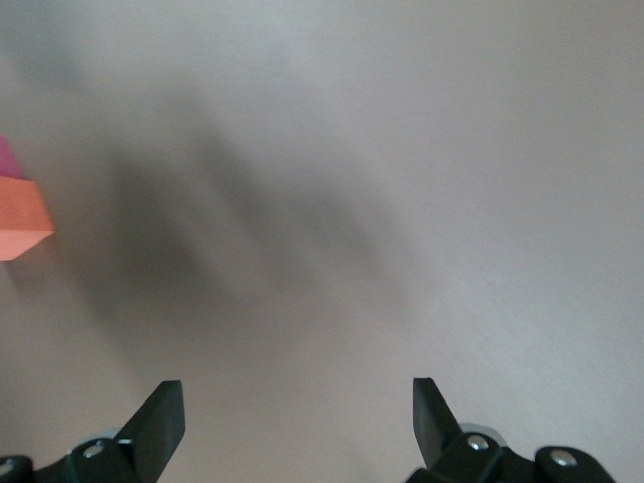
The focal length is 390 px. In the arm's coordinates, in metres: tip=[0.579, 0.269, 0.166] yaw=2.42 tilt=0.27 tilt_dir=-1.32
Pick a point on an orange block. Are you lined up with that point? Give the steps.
Orange block: at (25, 221)
Where the gripper would land: (354, 320)
Gap right in the image ≈ -0.316 m
Gap up in the image ≈ 0.091 m
Image right, in the arm's axes = (cos(yaw), sin(yaw)) = (cos(2.42), sin(2.42)) = (-0.751, 0.661)
Image up, in the arm's axes = (-sin(yaw), cos(yaw)) = (-0.661, -0.751)
Move = gap right × image right + gap up × image up = -0.316 × (-0.751, 0.661) + 0.091 × (-0.661, -0.751) = (0.177, -0.277) m
Goal = tip + move = (0.579, 0.269) + (0.177, -0.277) = (0.756, -0.008) m
Distance to move = √(0.177² + (-0.277)²) = 0.329 m
Lined up (within 0.02 m)? 0.329 ≥ 0.02, so no
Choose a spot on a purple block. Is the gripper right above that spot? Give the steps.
Purple block: at (10, 168)
Where the gripper would land: (354, 320)
Gap right in the image ≈ -0.353 m
Gap up in the image ≈ 0.149 m
Image right, in the arm's axes = (cos(yaw), sin(yaw)) = (cos(2.42), sin(2.42)) = (-0.751, 0.661)
Image up, in the arm's axes = (-sin(yaw), cos(yaw)) = (-0.661, -0.751)
Move = gap right × image right + gap up × image up = -0.353 × (-0.751, 0.661) + 0.149 × (-0.661, -0.751) = (0.167, -0.345) m
Goal = tip + move = (0.579, 0.269) + (0.167, -0.345) = (0.746, -0.076) m
Distance to move = √(0.167² + (-0.345)²) = 0.383 m
Lined up (within 0.02 m)? 0.383 ≥ 0.02, so no
